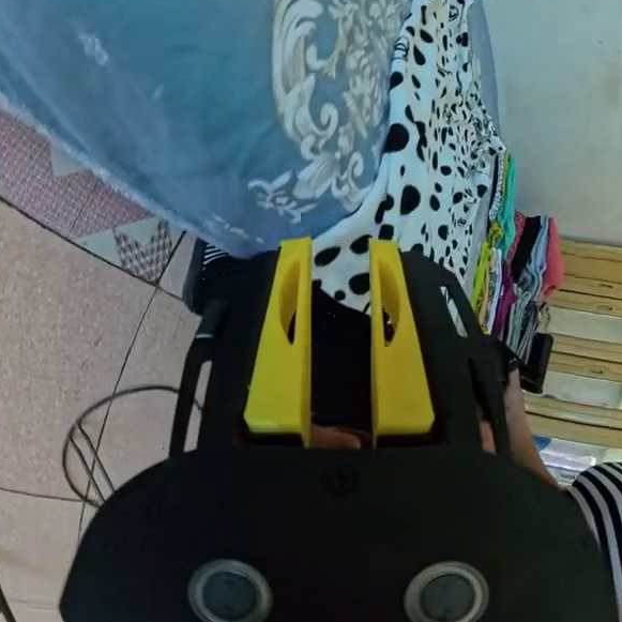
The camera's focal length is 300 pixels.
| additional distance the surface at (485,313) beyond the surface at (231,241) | 37.1 cm. |
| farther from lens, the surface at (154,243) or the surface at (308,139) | The surface at (154,243). |
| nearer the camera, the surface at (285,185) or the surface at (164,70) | The surface at (164,70). |
